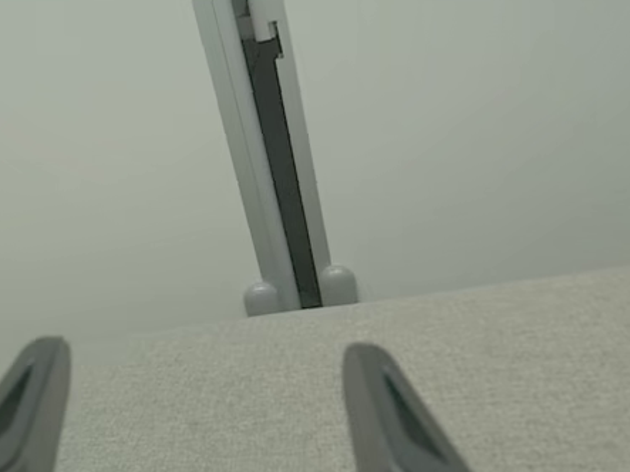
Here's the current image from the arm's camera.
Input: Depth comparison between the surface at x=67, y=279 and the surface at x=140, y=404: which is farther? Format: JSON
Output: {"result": "surface at x=67, y=279"}
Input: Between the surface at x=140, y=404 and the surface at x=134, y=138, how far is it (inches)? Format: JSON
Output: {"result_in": 16.8}
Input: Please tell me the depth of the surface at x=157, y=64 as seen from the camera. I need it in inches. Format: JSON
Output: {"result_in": 28.0}
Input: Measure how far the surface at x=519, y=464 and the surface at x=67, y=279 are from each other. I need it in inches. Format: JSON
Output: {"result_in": 24.6}
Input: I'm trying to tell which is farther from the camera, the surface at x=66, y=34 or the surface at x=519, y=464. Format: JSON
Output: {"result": "surface at x=66, y=34"}
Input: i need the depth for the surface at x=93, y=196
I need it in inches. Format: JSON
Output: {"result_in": 29.5}
